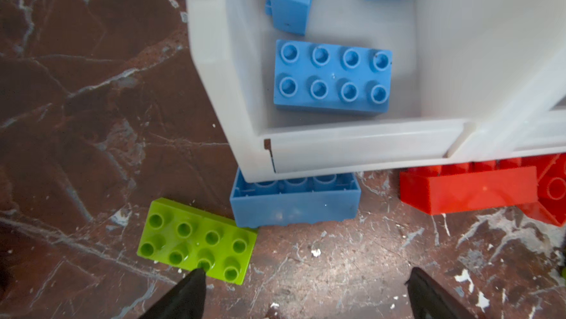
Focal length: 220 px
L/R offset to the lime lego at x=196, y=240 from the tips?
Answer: left: 6.4 cm
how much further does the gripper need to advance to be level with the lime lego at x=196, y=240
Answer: 3.4 cm
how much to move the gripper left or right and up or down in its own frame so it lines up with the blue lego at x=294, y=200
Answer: left: 0.5 cm and up: 2.2 cm
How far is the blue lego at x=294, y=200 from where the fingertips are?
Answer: 3.5 cm
